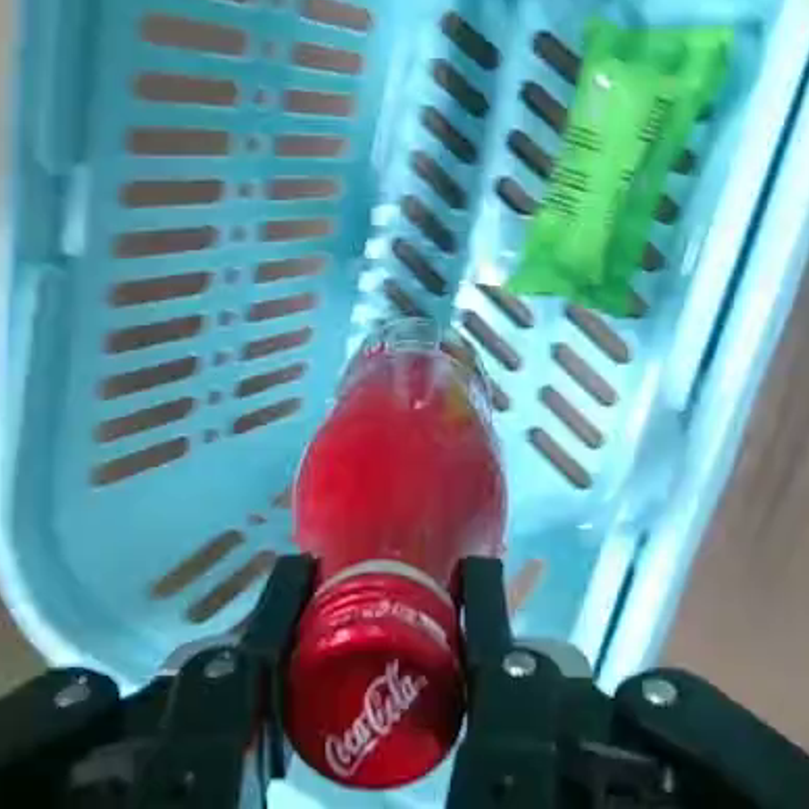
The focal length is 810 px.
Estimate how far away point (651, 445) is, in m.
0.19
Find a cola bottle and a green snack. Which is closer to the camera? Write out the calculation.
Cola bottle: pixel (395, 499), depth ~ 15.8 cm
Green snack: pixel (611, 163), depth ~ 30.9 cm
Comparison: 15.8 < 30.9
Closer: cola bottle
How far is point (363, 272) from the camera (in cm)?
40.9
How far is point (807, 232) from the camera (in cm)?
16.4
